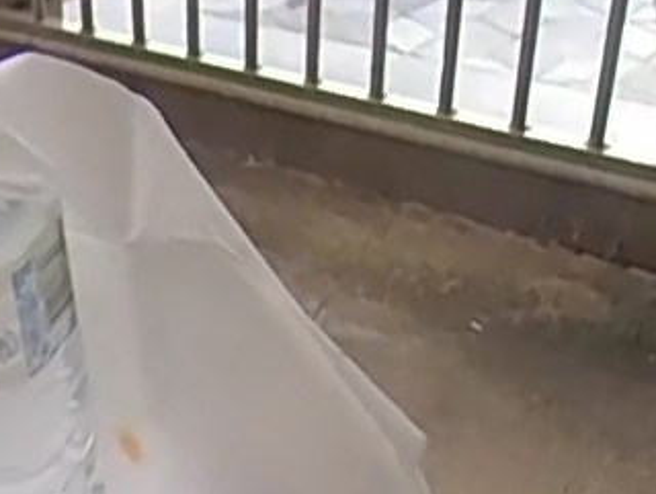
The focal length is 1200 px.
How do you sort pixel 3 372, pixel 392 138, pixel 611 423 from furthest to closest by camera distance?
pixel 392 138, pixel 611 423, pixel 3 372

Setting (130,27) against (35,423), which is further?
(130,27)

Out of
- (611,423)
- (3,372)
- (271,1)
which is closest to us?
(3,372)

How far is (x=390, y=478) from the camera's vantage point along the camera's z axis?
40.8cm

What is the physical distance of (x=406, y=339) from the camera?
1.563 m

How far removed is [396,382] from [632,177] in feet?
1.470

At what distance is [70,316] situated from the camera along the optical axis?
0.414m

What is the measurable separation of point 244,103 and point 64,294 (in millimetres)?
1616

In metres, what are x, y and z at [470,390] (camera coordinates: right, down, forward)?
(0.176, 0.178, 1.483)

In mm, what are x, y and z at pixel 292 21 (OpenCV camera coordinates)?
(-60, -374, 2010)

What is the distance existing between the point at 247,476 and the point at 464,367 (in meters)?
1.111

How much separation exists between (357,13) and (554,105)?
0.393 meters

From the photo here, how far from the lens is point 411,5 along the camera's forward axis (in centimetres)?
240.0

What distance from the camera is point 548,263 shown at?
170.8cm

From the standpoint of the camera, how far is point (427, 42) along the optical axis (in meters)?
2.102

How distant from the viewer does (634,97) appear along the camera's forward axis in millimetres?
2033

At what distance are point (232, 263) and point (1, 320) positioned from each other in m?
0.081

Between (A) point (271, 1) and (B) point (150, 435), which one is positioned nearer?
(B) point (150, 435)

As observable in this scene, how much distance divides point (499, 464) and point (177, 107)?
42.18 inches

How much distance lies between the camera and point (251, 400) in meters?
0.420

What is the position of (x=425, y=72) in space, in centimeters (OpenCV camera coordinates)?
(17.0, -30.5, 213.5)

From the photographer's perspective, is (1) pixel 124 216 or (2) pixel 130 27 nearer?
(1) pixel 124 216

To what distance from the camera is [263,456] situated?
0.426 m
